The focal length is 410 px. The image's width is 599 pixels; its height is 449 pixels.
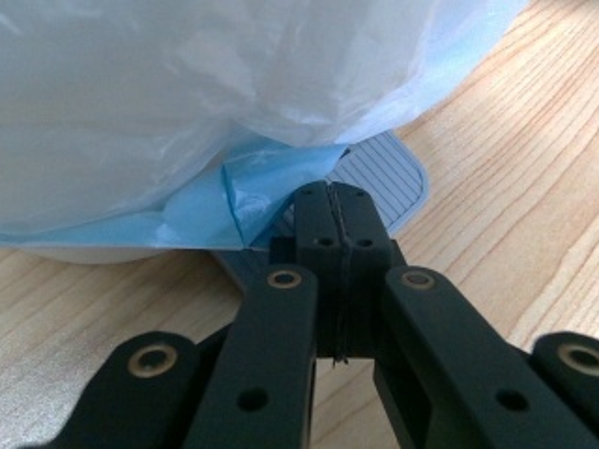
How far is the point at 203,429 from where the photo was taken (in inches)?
1.79

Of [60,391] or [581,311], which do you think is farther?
[581,311]

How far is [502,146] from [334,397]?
0.366 ft

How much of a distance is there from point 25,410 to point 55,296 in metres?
0.029

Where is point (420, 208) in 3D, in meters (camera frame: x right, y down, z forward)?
(0.040, -0.005, 0.134)

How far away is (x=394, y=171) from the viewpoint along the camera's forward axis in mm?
130

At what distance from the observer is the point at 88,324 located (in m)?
0.110

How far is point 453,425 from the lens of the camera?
0.051 m

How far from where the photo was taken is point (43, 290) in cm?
11.4

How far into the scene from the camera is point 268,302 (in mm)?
69

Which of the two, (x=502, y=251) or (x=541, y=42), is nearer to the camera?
(x=502, y=251)

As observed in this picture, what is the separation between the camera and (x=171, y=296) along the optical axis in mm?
116

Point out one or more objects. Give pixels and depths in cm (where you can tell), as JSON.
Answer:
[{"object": "translucent white bag", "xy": [188, 96]}, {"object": "grey ribbed foot pedal", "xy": [382, 173], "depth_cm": 12.9}]

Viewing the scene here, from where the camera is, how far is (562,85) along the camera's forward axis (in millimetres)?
173

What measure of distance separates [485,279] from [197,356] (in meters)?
0.100

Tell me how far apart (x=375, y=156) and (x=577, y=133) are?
0.091 metres

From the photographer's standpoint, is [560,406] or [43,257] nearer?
[560,406]

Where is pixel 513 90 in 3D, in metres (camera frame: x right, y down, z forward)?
(0.089, -0.056, 0.168)
